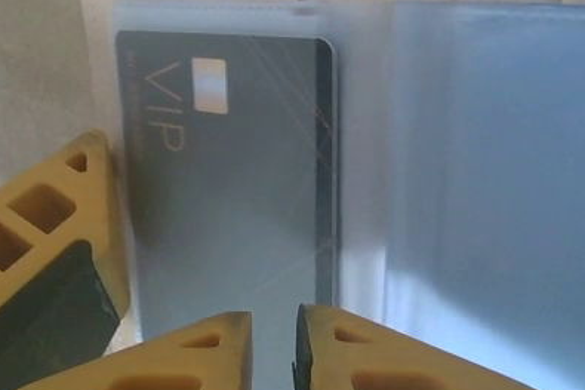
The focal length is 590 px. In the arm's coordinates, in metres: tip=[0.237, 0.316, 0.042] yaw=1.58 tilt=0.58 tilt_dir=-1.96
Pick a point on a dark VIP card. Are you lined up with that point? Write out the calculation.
Dark VIP card: at (227, 174)
Where the gripper would land: (343, 272)
Gap right in the picture ≈ -0.026 m
Gap up in the picture ≈ 0.016 m
Picture right, in the arm's axes = (cos(yaw), sin(yaw)) = (cos(1.58), sin(1.58)) = (-0.009, 1.000)
Picture up, in the arm's axes = (-sin(yaw), cos(yaw)) = (-1.000, -0.009)
Move = gap right × picture right + gap up × picture up = -0.026 × (-0.009, 1.000) + 0.016 × (-1.000, -0.009) = (-0.016, -0.026) m
Target = tip + move = (0.237, 0.316) + (-0.016, -0.026) = (0.221, 0.290) m
Length of the move = √((-0.016)² + (-0.026)²) = 0.031 m
Lined up (within 0.02 m)? 0.031 ≥ 0.02, so no
